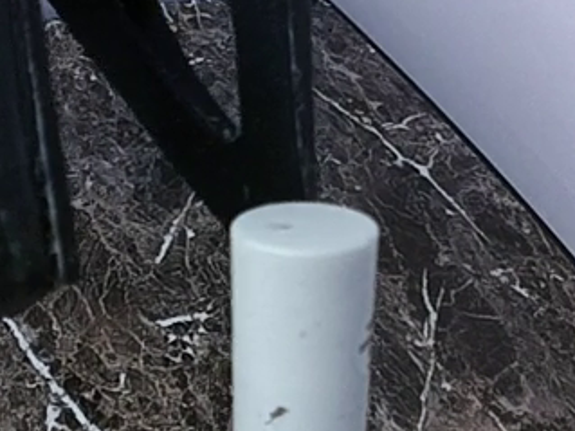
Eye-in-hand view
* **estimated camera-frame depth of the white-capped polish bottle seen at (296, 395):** 0.064m
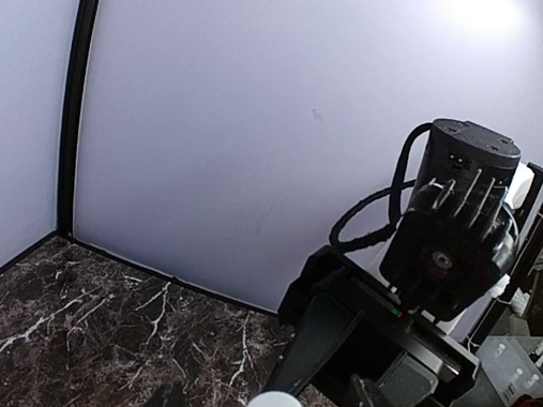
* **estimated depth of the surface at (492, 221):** 0.090m
